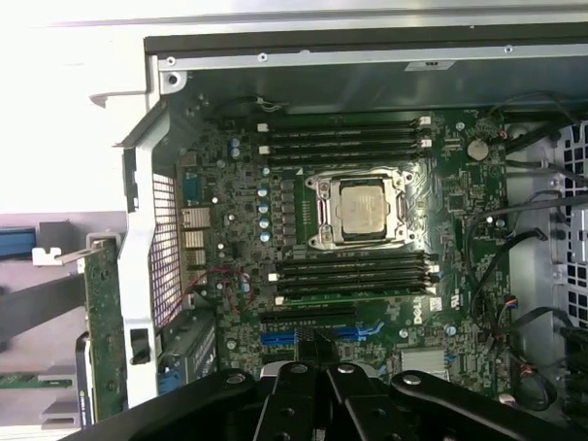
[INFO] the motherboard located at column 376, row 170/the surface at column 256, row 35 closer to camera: The surface at column 256, row 35
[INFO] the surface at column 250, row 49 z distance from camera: 20.7 cm
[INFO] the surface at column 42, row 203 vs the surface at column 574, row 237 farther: The surface at column 42, row 203
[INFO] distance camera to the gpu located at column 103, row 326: 31.1 cm
